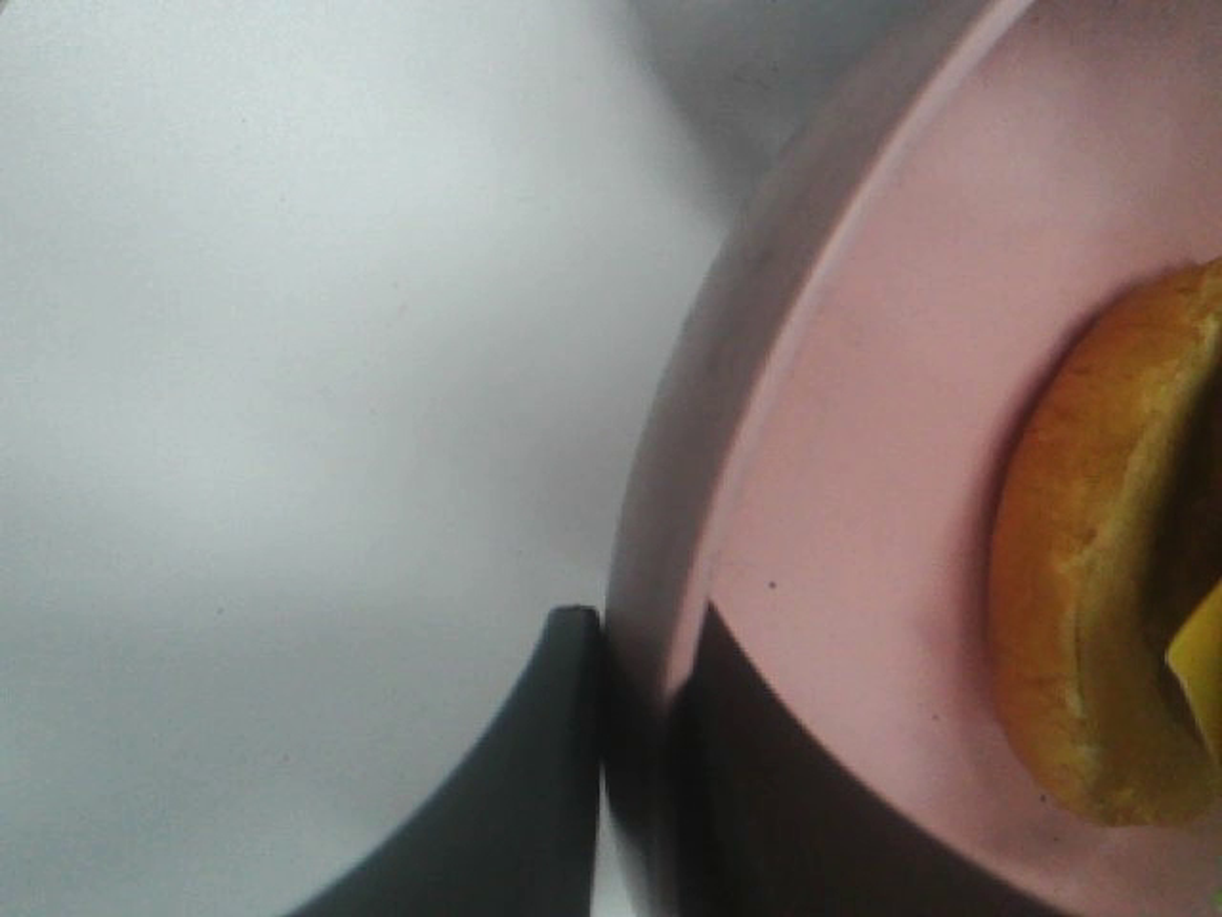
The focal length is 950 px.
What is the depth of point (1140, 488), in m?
0.142
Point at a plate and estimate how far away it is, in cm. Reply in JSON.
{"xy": [858, 476], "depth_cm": 13.7}
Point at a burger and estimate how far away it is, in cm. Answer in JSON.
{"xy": [1108, 614], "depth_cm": 14.4}
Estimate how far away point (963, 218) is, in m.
0.130
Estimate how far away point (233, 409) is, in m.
0.204
